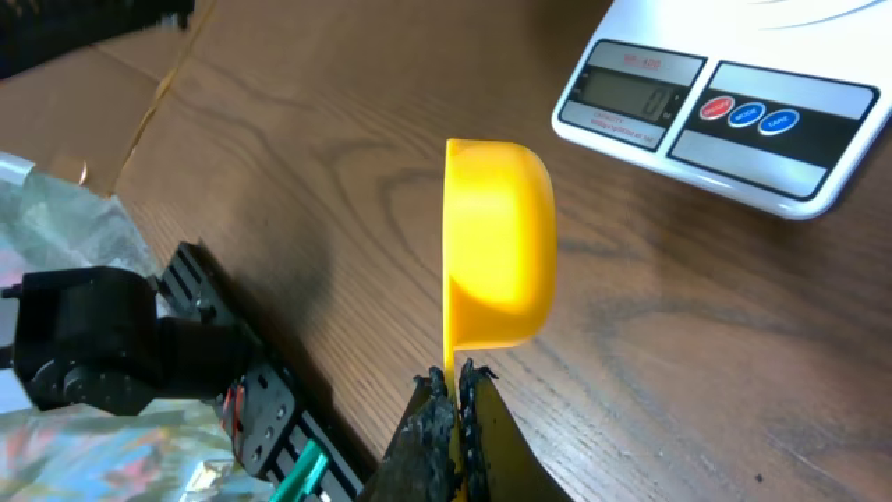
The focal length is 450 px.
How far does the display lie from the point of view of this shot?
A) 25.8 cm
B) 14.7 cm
A) 25.8 cm
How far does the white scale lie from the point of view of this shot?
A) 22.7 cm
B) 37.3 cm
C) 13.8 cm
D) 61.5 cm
A) 22.7 cm
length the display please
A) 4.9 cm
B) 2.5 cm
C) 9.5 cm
A) 4.9 cm
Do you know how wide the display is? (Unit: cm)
2.2 cm.
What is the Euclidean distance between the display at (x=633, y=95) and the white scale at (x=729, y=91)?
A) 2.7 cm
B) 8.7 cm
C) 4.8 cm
C) 4.8 cm
